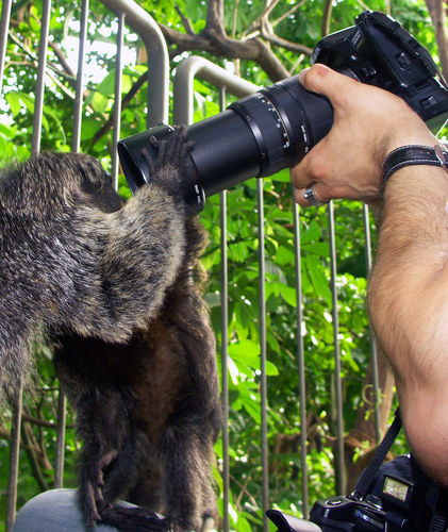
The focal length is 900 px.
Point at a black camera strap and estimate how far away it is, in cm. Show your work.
Location: (377, 459)
Edges: (357, 499), (399, 411)
Size in pixels = √((399 − 357)² + (499 − 411)²) = 98 px
True size ≈ 8.2 cm
Distance from the camera = focal length × true size / size in pixels = 900 × 8.2 / 98 = 75.3 cm
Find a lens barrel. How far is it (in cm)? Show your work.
Location: (237, 140)
Edges: (127, 179), (331, 109)
Size in pixels = √((331 − 127)² + (179 − 109)²) = 216 px
True size ≈ 21.6 cm
Distance from the camera = focal length × true size / size in pixels = 900 × 21.6 / 216 = 90.0 cm
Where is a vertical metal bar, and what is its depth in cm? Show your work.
Location: (263, 353)
Edges: (260, 178), (266, 529)
Size in pixels = √((266 − 260)² + (529 − 178)²) = 351 px
True size ≈ 43.9 cm
Distance from the camera = focal length × true size / size in pixels = 900 × 43.9 / 351 = 112.6 cm
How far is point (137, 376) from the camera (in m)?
1.036
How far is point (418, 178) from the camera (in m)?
0.776
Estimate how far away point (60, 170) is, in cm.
101.0
